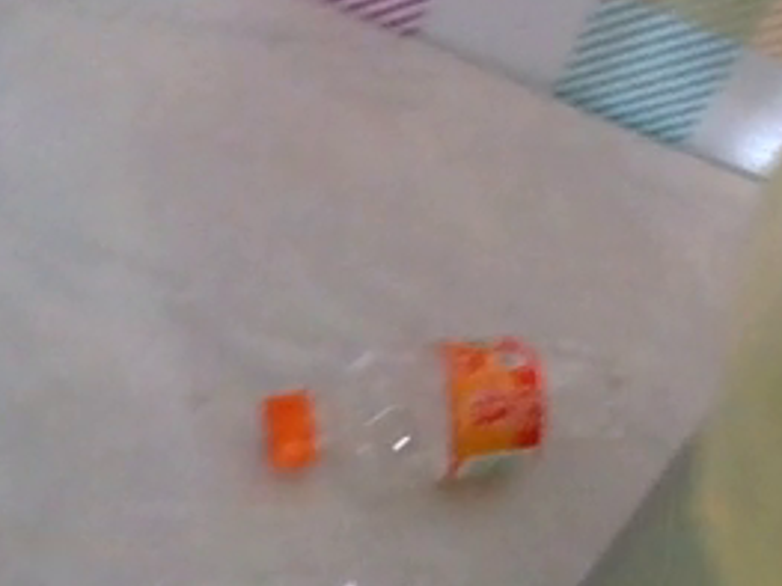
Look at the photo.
For the small orange-capped bottle, the width is 6 cm.
The small orange-capped bottle is at a depth of 48 cm.
